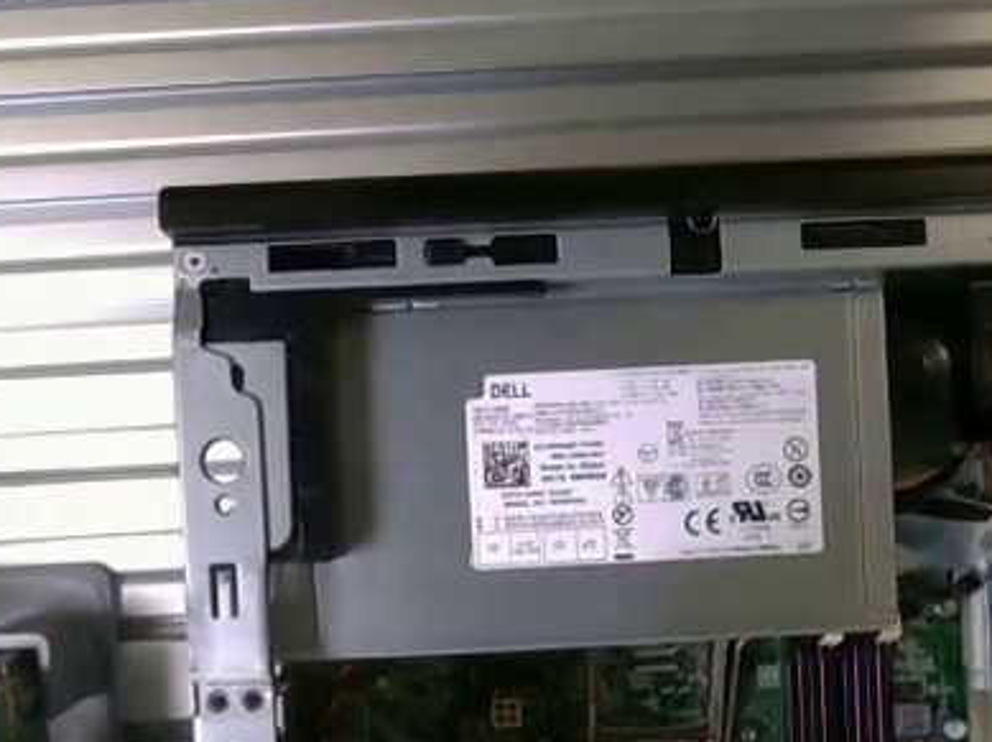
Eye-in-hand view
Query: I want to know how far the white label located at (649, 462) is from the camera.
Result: 222 mm
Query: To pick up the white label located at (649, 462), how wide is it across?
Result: 42 mm
